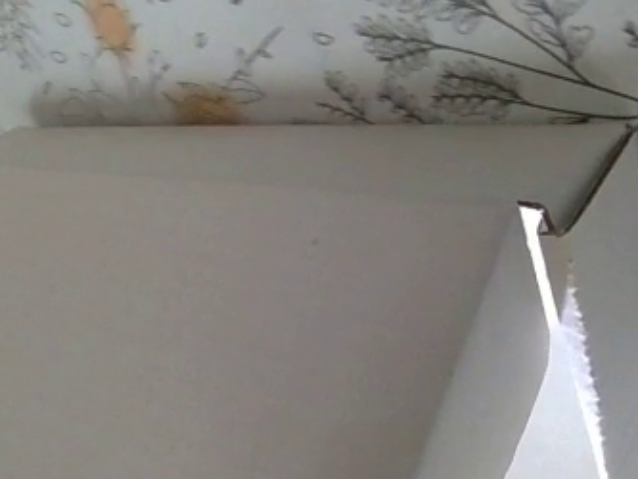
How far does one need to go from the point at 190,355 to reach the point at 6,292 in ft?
0.205

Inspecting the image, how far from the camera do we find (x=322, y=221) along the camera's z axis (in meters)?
0.118

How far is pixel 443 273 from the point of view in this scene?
10.1 centimetres

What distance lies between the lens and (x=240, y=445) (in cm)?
10.3

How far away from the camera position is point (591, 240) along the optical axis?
0.335 feet

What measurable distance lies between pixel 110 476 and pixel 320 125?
8.3cm

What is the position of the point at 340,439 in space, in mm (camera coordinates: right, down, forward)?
(3, 26, 95)

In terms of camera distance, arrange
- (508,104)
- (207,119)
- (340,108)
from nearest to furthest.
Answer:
(508,104) < (340,108) < (207,119)

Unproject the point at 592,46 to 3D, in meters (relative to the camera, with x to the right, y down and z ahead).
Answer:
(0.040, -0.028, 0.111)

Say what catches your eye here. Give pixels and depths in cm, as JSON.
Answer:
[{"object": "box", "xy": [173, 359], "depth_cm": 12.0}]

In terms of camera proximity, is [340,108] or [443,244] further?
[340,108]

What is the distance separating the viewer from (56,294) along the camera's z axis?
148mm

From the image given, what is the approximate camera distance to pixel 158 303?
0.129 m

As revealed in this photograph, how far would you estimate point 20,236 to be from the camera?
16.7cm

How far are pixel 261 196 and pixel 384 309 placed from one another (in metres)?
0.037

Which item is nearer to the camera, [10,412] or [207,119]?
[10,412]

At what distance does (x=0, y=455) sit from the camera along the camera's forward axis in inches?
5.23

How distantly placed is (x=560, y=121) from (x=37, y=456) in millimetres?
104
